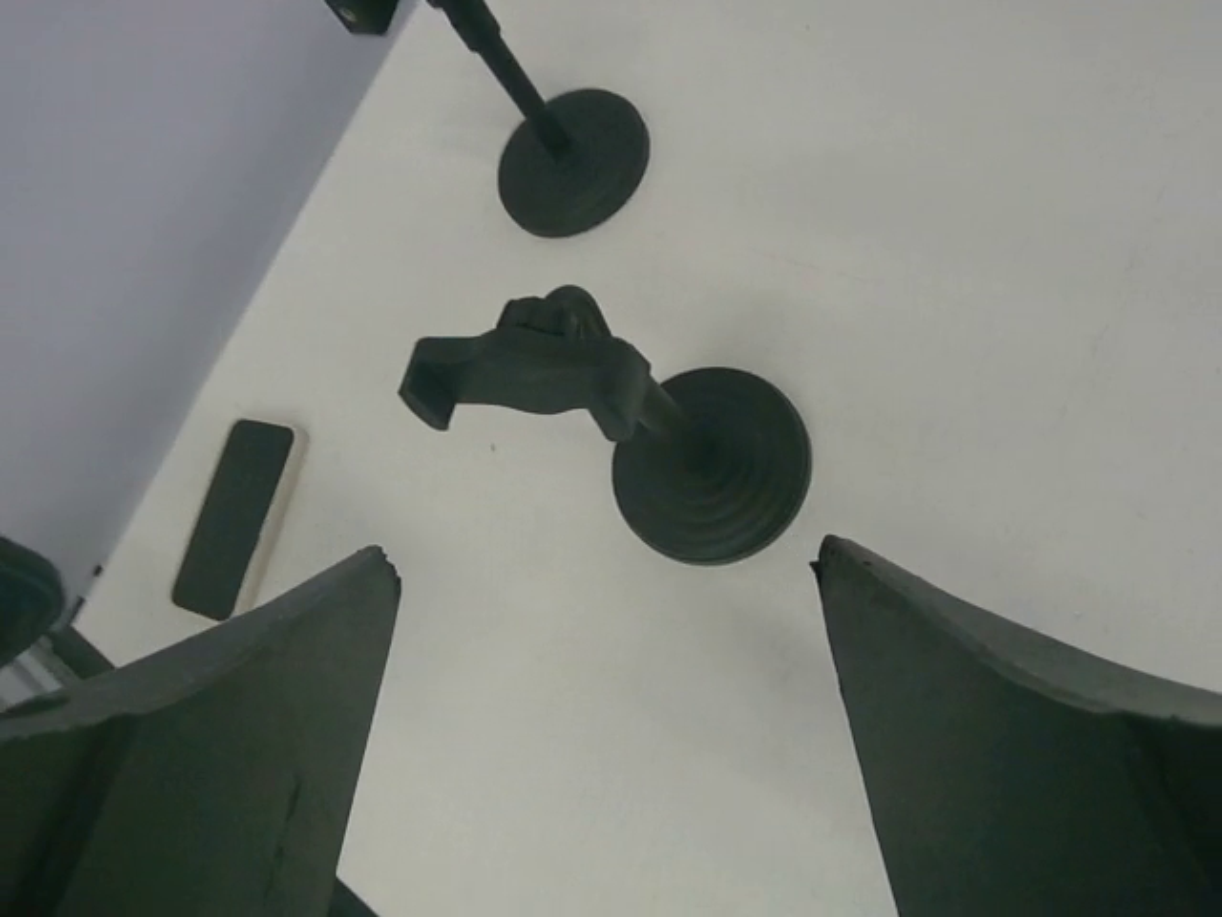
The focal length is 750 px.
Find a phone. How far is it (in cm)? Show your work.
Pixel: (226, 554)
Opposite edges: (205, 616), (272, 425)
Apparent size = √((272 − 205)² + (616 − 425)²) = 202 px
Real size ≈ 14.4 cm
Depth = focal length × real size / apparent size = 750 × 14.4 / 202 = 53.5 cm
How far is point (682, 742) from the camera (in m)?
0.39
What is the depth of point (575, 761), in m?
0.41
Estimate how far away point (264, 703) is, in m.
0.09
